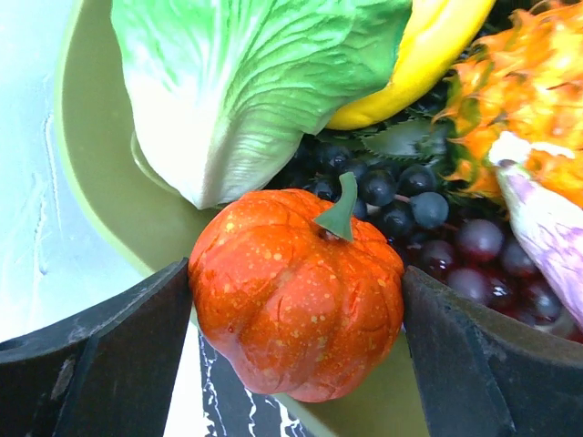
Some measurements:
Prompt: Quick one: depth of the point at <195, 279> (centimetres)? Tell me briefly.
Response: Looking through the camera, the point at <195, 279> is about 13.1 cm away.

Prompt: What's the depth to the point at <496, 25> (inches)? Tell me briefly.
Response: The estimated depth of the point at <496, 25> from the camera is 7.6 in.

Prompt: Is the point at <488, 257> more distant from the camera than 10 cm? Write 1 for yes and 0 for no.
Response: 1

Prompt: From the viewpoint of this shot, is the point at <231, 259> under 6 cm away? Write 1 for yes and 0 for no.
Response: 0

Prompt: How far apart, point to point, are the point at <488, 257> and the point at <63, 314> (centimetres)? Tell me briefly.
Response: A string stretched from the point at <488, 257> to the point at <63, 314> would measure 29.9 cm.

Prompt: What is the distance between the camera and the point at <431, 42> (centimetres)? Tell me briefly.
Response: The point at <431, 42> is at a depth of 18.4 cm.

